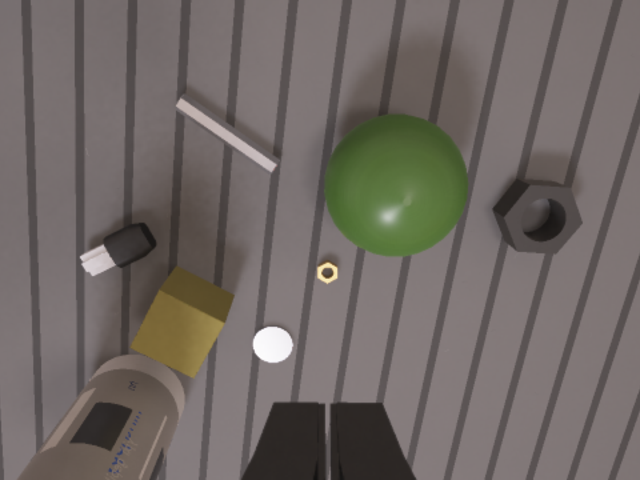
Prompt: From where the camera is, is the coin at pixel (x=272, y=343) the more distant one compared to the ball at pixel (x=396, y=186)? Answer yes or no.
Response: Yes

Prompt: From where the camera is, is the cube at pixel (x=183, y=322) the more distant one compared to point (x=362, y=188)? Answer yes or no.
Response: Yes

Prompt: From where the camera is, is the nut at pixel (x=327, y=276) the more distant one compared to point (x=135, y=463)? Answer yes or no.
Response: Yes

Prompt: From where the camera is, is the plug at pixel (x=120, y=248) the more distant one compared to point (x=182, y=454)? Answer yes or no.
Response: No

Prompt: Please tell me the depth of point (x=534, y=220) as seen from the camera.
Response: Roughly 26.4 cm

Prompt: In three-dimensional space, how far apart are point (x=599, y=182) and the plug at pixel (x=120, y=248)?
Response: Roughly 23.5 cm

